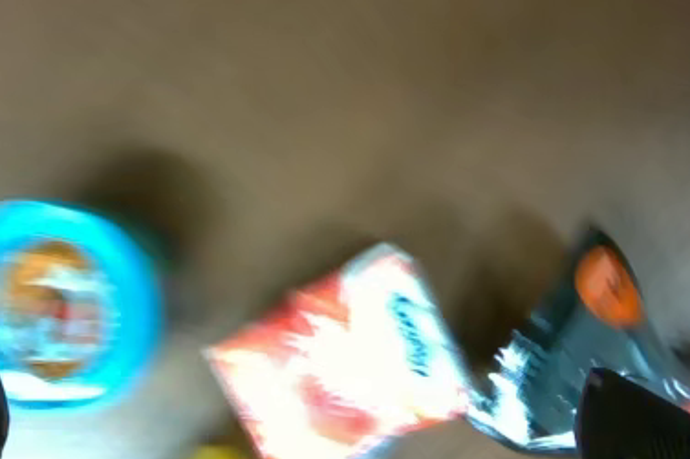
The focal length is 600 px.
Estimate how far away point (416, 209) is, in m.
0.218
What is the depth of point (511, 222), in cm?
21.3
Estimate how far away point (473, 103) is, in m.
0.216
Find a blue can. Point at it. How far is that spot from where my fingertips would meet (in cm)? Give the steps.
Where the fingertips would meet: pixel (289, 395), depth ≈ 9.5 cm
Blue can: pixel (50, 289), depth ≈ 20.3 cm
Forward = object depth − fingertip depth = 20.3 − 9.5 = 10.8 cm
Right of the fingertips ≈ -8.2 cm
Down from the fingertips ≈ 0.4 cm
Total distance = √(forward² + right² + down²) = √(10.8² + (-8.2)² + 0.4²) = 13.6 cm
